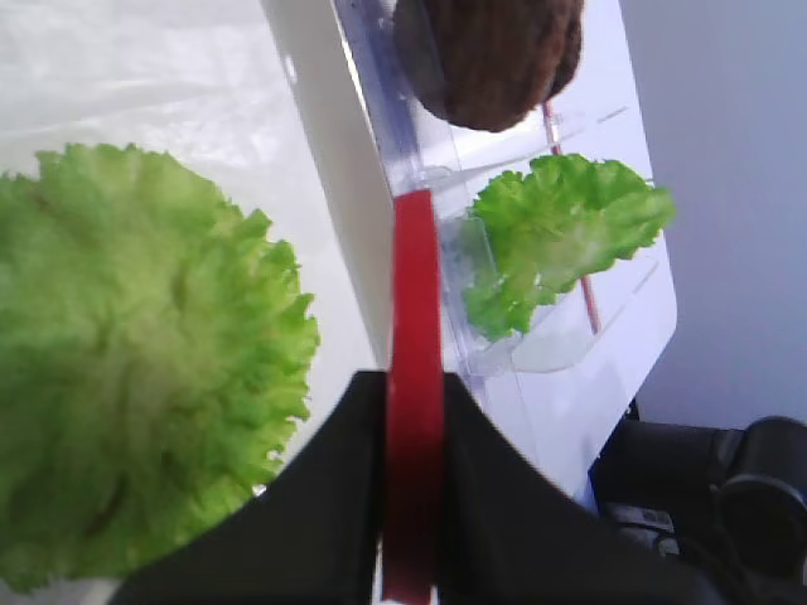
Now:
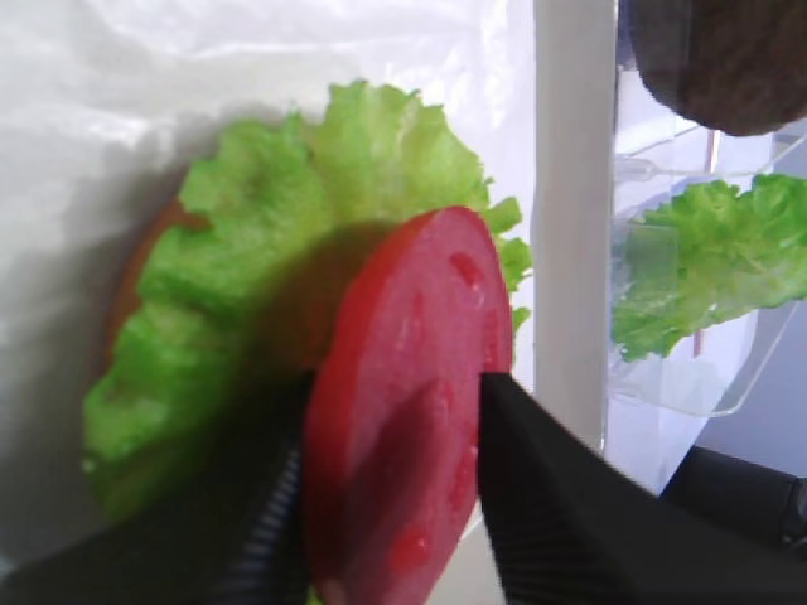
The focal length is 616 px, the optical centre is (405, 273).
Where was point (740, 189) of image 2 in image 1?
[523, 174]
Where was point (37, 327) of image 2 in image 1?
out of view
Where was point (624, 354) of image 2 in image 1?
[486, 335]
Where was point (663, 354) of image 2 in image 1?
[524, 328]
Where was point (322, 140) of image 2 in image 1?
[48, 191]
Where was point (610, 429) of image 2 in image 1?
[495, 406]
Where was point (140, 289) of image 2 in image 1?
out of view
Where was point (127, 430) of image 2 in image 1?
out of view
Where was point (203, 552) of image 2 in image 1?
on the gripper
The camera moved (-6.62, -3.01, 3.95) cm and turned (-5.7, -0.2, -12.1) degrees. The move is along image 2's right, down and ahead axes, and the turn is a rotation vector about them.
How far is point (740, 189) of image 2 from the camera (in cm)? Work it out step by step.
In image 1: (523, 174)
Lens distortion: small
Without the rotation = (523, 174) rotated by (5.7, 0.2, 12.1) degrees = (553, 138)
Shift in x = 553 - 740 = -187 px
Pixels from centre = 553 - 405 = 148 px
Depth = (focal length · move right - pixels from centre · move ahead) / shift = (616 · (-6.62) - 148 · 3.95) / (-187) = (-4077.92 - 584.6) / (-187) = -4662.52 / (-187) = 24.9 cm
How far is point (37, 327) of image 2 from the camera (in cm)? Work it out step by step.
In image 1: out of view, so can't triangulate
Depth ≈ 10.1 cm
